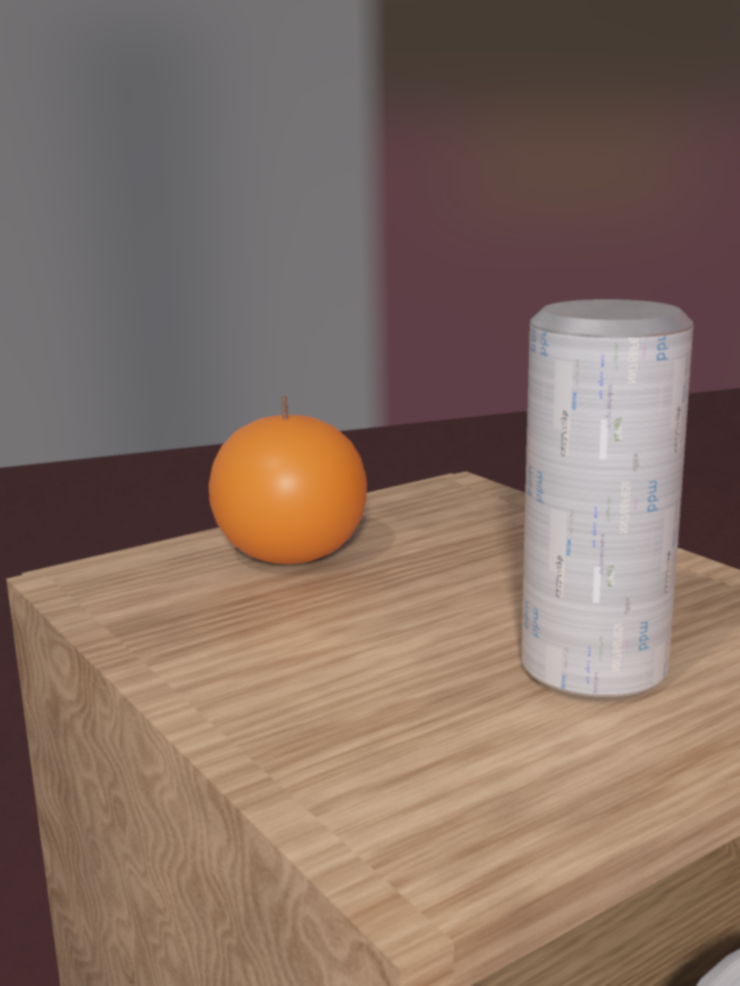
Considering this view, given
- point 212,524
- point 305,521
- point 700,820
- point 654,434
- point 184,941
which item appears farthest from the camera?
point 212,524

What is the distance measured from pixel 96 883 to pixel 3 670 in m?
2.635

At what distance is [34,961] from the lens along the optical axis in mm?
1899

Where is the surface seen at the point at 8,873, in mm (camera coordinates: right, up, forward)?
(-701, -738, 2128)

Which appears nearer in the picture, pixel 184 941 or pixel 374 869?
pixel 374 869

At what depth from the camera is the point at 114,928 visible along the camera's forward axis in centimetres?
46.7

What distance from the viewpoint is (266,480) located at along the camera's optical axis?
479 mm

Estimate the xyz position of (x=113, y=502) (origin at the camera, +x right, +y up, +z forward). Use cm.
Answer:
(-100.4, -3.6, 429.7)

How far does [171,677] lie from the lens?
40.9 cm

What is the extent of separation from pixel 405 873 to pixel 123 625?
198 mm

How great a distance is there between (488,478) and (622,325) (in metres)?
4.174

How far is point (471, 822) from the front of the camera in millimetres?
319

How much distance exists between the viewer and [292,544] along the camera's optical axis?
488mm

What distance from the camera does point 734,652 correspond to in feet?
1.377

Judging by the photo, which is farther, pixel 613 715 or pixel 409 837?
pixel 613 715

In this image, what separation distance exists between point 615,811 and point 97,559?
29.3 centimetres

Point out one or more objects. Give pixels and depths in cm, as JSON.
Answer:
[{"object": "can", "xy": [603, 494], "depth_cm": 35.8}]

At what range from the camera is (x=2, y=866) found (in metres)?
2.151
